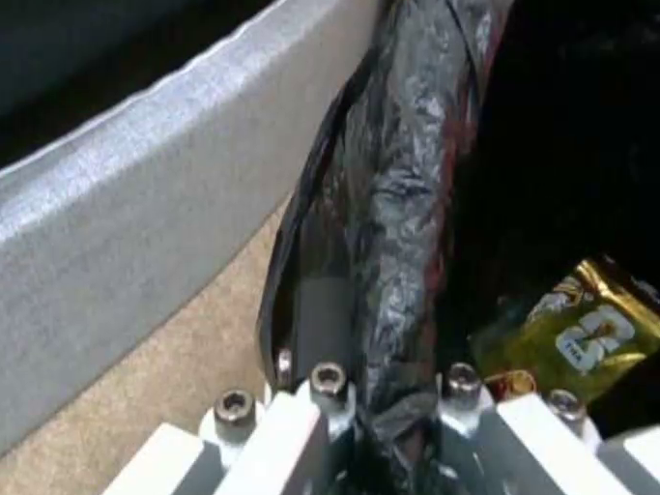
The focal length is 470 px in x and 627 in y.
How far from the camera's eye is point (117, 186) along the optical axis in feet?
1.231

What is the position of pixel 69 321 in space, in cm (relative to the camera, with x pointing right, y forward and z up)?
(-22.4, 39.8, -4.8)

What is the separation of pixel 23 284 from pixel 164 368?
0.530 ft

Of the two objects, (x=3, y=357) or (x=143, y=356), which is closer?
(x=3, y=357)

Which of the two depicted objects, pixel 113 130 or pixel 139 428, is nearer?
pixel 113 130

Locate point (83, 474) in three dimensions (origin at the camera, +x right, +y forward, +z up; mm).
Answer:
(-224, 417, -154)

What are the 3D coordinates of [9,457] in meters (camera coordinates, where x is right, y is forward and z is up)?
(-0.292, 0.416, -0.143)

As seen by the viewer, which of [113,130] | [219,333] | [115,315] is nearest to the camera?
[113,130]

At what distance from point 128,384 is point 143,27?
0.840ft

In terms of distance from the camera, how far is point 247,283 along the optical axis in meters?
0.549

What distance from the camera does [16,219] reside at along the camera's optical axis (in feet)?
1.082

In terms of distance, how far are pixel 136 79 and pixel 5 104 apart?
0.101 meters

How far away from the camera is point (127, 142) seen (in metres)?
0.381

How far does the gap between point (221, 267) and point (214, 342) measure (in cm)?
7.2

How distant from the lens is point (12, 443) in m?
0.414

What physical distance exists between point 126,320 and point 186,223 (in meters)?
0.091

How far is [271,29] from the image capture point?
49.2 cm

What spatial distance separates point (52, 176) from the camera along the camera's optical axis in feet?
1.143

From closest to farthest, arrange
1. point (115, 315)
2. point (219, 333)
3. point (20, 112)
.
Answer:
point (20, 112) < point (115, 315) < point (219, 333)

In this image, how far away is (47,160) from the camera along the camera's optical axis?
351 millimetres

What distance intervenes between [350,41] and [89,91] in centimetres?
34.6

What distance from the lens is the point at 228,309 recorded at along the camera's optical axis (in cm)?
52.6

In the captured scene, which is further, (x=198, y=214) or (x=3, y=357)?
(x=198, y=214)
